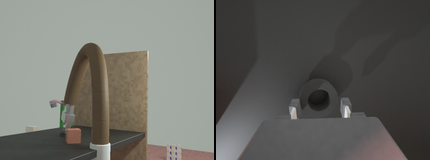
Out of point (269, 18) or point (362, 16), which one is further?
point (362, 16)

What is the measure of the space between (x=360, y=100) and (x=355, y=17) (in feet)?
0.41

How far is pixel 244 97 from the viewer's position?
16.0cm

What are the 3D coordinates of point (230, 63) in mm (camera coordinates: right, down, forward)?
(-114, -21, 146)

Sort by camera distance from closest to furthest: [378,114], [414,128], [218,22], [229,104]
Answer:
[218,22]
[229,104]
[378,114]
[414,128]

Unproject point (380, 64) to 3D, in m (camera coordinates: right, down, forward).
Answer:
(0.090, -0.024, 0.187)

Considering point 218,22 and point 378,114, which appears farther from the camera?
point 378,114

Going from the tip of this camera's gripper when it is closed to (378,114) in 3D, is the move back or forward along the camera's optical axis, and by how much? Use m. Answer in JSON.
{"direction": "forward", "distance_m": 0.054}

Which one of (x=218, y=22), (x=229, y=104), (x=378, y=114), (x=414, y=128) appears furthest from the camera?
(x=414, y=128)

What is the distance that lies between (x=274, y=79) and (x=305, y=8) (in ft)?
0.33

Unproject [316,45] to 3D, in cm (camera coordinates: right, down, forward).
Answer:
(-0.8, -4.7, 16.0)

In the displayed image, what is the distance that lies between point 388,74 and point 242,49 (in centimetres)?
21.3

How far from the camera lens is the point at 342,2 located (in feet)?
0.50

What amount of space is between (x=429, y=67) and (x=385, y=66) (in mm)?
87

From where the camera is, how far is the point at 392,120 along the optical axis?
0.729ft

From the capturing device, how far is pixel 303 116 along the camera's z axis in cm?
18.5

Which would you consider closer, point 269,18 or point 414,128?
point 269,18

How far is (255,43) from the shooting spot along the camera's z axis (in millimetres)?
146

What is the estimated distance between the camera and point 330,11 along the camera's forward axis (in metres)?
0.15

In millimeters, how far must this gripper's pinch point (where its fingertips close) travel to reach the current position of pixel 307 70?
51

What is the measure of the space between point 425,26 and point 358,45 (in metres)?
0.11

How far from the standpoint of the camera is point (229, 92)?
0.508 feet

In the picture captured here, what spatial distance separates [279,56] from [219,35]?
2.67 inches

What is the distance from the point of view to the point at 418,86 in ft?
0.70

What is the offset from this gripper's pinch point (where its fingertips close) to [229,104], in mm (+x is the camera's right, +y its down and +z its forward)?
(-122, -1, 0)

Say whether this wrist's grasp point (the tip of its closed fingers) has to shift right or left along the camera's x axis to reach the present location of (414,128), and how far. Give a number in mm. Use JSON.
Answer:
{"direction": "right", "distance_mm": 187}

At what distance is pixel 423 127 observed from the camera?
0.24 metres
